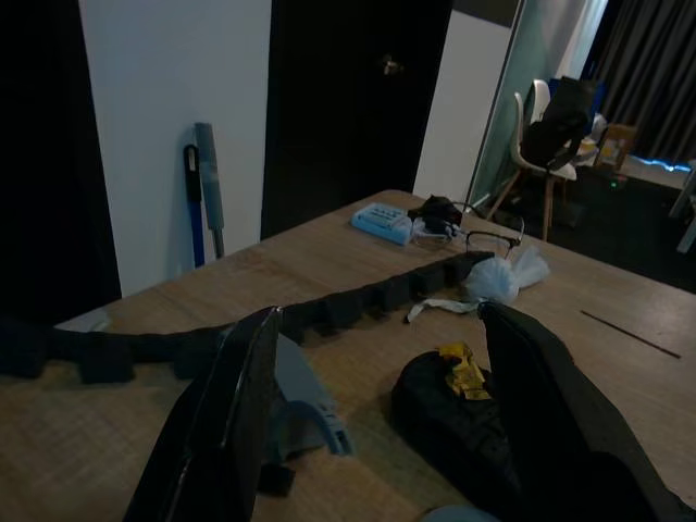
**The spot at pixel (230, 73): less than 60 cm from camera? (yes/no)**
No.

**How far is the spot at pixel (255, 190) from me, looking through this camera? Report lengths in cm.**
94.4 cm.

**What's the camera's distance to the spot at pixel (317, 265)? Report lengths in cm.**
49.4 cm.

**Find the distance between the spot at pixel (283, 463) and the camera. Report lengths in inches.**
10.6 in.

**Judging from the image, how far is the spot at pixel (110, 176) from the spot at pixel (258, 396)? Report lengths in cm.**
69.6 cm.

